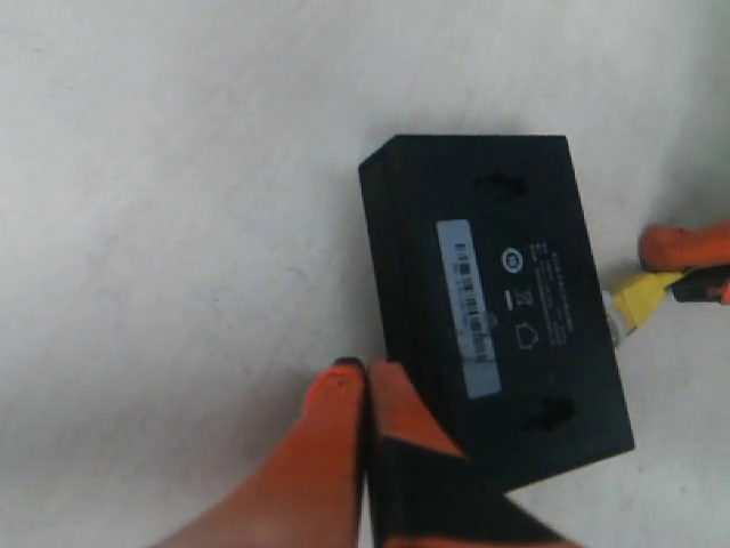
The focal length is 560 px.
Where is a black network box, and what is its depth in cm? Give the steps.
Position in the image: (493, 311)
Edge pixels: (452, 136), (530, 482)
Span in the image = √((530 − 452)² + (482 − 136)²) = 355 px
Physical span ≈ 8.1 cm
Depth = focal length × physical span ÷ span in the image = 560 × 8.1 ÷ 355 = 12.8 cm
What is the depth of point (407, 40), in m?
0.170
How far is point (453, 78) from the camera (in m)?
0.174
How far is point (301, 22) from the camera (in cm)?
15.5
